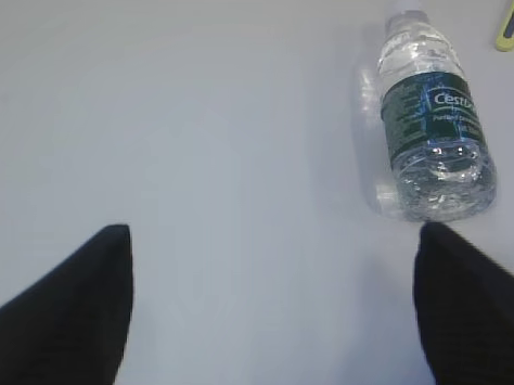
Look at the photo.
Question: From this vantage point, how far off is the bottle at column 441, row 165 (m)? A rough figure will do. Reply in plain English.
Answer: The camera is separated from the bottle at column 441, row 165 by 0.32 m.

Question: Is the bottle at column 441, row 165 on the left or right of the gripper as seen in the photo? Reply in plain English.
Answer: Compared with the jaws, the bottle at column 441, row 165 is off to the right.

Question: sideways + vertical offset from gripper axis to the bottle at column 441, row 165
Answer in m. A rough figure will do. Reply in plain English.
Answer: The sideways and vertical offset from the gripper's axis to the bottle at column 441, row 165 is 0.10 m right and 0.06 m down.

